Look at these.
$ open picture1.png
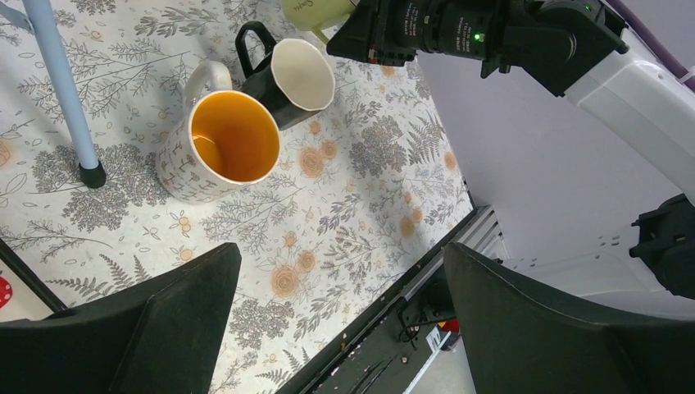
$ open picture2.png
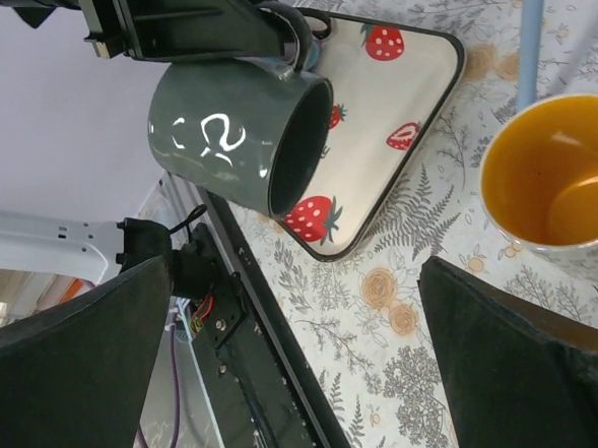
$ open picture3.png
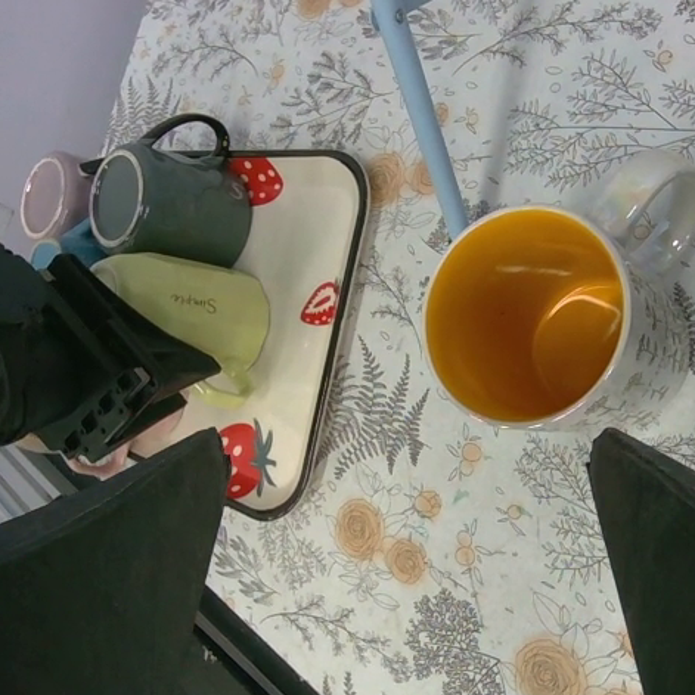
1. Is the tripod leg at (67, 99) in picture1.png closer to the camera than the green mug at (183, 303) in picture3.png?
yes
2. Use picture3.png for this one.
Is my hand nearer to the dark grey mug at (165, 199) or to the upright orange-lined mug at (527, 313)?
upright orange-lined mug
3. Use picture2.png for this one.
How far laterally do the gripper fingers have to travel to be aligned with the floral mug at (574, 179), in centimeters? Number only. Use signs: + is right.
19.7
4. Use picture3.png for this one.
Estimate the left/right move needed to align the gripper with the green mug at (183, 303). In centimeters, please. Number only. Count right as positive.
-15.4
